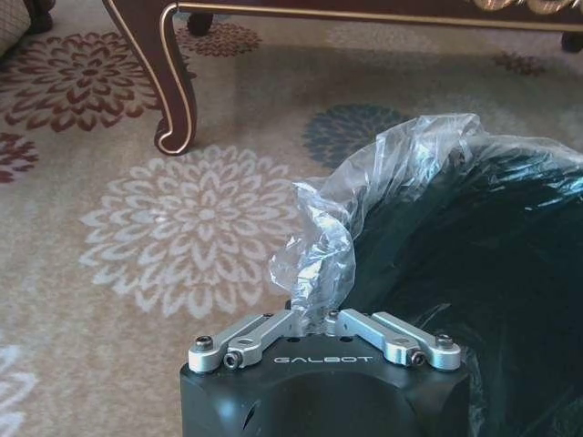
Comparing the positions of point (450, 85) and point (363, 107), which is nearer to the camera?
point (363, 107)

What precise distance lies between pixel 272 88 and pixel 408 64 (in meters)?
0.539

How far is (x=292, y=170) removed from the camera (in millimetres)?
819

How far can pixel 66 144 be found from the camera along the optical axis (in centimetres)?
80.9

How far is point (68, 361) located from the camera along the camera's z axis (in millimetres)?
497

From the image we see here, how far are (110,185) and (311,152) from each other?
45.2cm

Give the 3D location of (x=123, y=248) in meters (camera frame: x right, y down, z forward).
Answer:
(-0.300, 0.045, 0.633)

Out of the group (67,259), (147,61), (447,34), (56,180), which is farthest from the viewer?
(447,34)

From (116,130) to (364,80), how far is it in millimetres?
756

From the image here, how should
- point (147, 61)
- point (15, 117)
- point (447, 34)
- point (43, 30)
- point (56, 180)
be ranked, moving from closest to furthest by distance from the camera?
point (147, 61)
point (56, 180)
point (15, 117)
point (43, 30)
point (447, 34)

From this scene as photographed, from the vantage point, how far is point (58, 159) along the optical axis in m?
0.774

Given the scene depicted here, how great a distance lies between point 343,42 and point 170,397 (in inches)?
51.53

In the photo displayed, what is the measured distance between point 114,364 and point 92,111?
68.1cm

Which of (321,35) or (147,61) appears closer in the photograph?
(147,61)

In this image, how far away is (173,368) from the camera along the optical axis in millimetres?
505

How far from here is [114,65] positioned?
1073mm

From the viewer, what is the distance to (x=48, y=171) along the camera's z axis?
74.6cm

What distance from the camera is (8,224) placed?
64.6cm

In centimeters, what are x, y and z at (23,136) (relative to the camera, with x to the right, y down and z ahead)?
(-61.7, -20.1, 81.4)

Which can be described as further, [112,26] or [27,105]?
[112,26]

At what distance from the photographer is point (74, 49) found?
43.89 inches

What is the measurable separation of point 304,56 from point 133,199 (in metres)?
0.817

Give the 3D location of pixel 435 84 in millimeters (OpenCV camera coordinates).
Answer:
(472, -461, 1180)
